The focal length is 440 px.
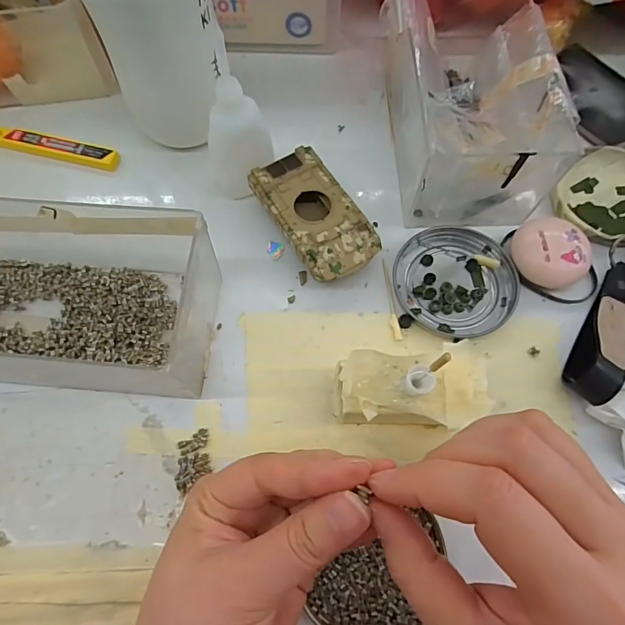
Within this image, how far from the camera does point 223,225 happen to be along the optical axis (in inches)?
12.56

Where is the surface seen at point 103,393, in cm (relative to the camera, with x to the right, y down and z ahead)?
(-12.8, 5.0, 26.6)

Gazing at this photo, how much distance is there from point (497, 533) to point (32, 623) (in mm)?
228

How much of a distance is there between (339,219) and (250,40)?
0.20 meters

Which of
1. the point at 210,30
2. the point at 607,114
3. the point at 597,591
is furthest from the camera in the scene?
the point at 607,114

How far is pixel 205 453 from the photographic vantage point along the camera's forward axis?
9.90 inches

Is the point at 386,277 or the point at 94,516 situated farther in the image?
the point at 386,277

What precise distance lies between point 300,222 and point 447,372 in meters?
0.13

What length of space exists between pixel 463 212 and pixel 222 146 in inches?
6.67

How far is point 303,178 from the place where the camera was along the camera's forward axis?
11.85 inches

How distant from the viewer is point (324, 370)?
10.74 inches

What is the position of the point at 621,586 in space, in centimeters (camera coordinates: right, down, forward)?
(8.7, 7.7, 12.2)

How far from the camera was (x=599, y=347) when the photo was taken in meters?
0.25

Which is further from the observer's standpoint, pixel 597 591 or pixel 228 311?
pixel 228 311

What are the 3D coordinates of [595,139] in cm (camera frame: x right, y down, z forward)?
(21.5, -13.1, 34.0)

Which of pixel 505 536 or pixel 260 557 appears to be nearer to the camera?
pixel 505 536

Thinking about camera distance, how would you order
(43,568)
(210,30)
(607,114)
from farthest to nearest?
(607,114), (210,30), (43,568)

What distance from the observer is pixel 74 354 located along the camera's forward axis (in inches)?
10.44

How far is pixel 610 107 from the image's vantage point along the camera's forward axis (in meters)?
0.35

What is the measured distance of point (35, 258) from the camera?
0.29 metres

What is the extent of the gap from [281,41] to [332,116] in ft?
0.28

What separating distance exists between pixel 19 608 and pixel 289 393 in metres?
0.17

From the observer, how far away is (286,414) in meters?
0.26
